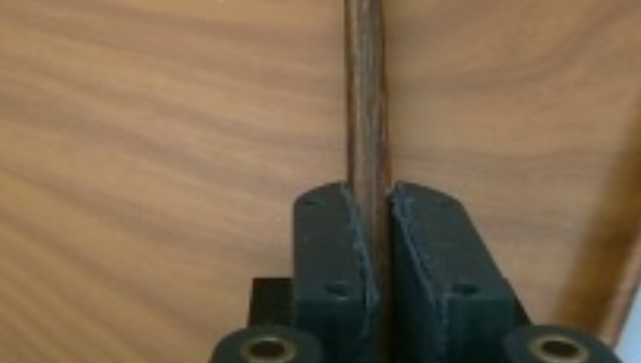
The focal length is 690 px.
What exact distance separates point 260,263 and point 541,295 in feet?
0.160

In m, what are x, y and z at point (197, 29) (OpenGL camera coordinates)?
(-0.025, 0.031, -0.141)

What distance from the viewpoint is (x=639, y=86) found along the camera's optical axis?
12.3 cm

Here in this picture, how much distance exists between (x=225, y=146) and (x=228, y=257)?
22mm

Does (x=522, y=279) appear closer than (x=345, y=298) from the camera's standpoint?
No

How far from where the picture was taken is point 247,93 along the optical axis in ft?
0.442

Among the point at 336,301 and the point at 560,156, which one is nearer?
the point at 336,301

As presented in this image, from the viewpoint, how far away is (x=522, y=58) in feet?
0.421

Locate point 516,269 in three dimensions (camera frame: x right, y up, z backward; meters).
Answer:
(0.033, -0.015, -0.116)

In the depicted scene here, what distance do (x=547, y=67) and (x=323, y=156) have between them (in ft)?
0.145

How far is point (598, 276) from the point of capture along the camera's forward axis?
0.112m

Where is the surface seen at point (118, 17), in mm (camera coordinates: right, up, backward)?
(-43, 35, -145)

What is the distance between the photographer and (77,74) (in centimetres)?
14.3

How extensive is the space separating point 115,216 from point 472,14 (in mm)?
79

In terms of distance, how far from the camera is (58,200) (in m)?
0.134

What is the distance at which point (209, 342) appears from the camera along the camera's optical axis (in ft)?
0.395

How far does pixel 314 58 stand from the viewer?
135 mm

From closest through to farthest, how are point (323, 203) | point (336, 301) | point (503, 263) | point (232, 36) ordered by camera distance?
point (336, 301)
point (323, 203)
point (503, 263)
point (232, 36)

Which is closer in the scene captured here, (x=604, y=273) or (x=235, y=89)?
(x=604, y=273)

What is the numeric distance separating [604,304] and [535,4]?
5.8 cm

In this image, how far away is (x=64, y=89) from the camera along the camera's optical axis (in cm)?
14.2

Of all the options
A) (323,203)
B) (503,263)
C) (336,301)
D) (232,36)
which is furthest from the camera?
(232,36)

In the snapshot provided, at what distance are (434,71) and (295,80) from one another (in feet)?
0.087
